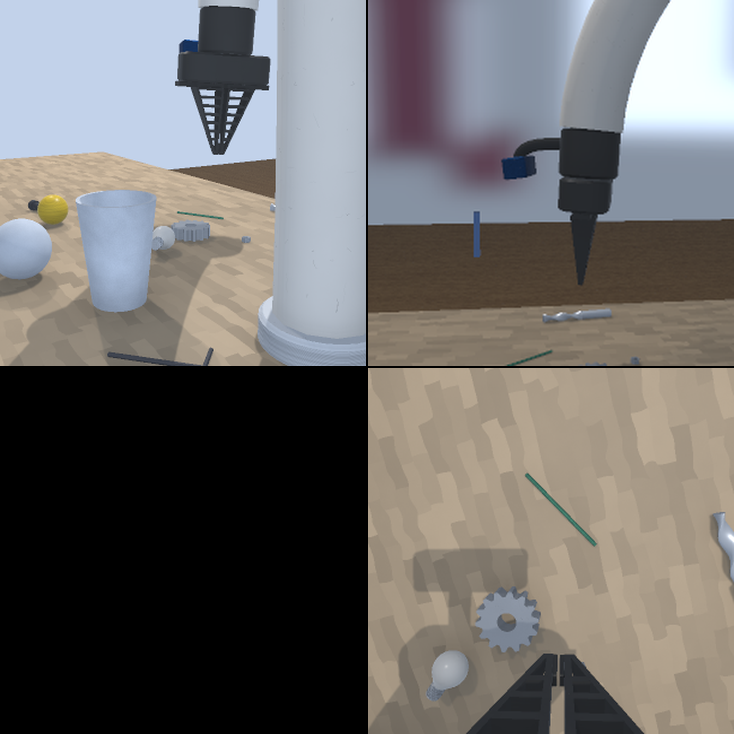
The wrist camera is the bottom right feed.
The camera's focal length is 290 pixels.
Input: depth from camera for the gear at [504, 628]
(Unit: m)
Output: 0.220 m.
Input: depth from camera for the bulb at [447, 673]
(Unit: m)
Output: 0.214 m.
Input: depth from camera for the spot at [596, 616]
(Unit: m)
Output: 0.223 m.
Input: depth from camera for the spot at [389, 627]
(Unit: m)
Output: 0.240 m.
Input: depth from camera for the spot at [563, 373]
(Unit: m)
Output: 0.192 m.
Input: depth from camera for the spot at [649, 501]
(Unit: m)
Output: 0.203 m.
